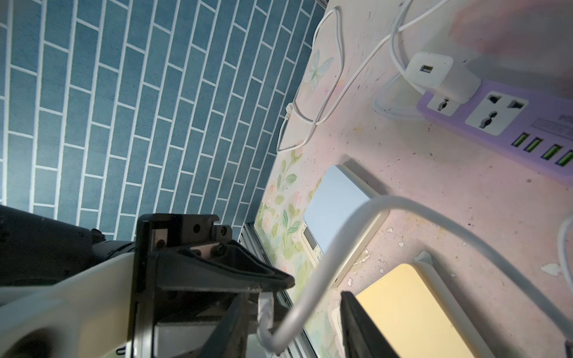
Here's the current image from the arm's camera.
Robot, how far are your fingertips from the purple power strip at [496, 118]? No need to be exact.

25 centimeters

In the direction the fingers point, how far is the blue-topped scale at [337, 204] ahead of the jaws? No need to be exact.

23 centimeters

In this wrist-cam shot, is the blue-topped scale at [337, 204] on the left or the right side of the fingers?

right

